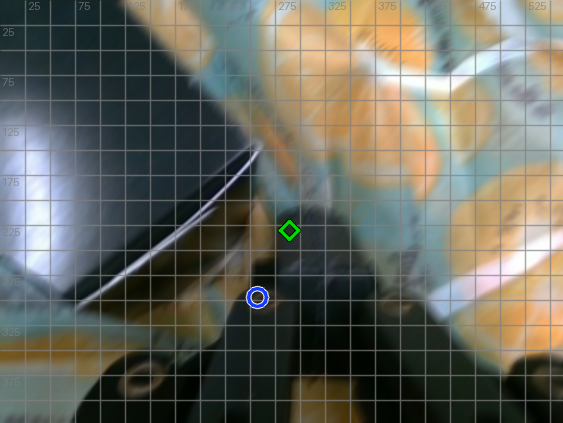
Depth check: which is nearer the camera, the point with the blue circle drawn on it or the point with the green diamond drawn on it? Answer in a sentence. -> The point with the blue circle drawn on it, by the look of it.
